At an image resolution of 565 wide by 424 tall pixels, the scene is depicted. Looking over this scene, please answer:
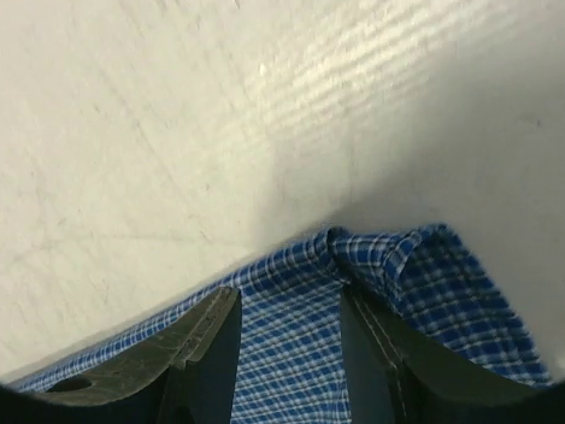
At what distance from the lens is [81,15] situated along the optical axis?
146mm

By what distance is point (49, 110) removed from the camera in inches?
6.82

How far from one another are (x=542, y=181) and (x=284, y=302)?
0.085 metres

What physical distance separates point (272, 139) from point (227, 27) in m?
0.031

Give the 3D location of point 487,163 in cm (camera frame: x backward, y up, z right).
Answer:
(-10.8, 1.1, 4.7)

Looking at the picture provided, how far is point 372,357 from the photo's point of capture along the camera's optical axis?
0.095m

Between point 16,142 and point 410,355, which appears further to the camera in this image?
point 16,142

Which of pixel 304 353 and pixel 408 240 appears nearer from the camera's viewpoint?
pixel 408 240

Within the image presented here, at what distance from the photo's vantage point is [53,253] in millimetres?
219

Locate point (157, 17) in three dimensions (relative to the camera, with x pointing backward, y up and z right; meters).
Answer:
(-0.133, 0.053, -0.034)

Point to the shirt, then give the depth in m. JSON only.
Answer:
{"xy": [463, 294], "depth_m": 0.125}

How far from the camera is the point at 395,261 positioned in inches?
4.64

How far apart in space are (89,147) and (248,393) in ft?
0.365

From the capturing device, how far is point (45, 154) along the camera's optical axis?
0.614 ft

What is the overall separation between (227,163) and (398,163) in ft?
0.172

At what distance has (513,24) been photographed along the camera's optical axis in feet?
0.307

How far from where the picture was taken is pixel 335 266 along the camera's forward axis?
5.38 inches

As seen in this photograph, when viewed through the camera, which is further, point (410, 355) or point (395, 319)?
point (395, 319)
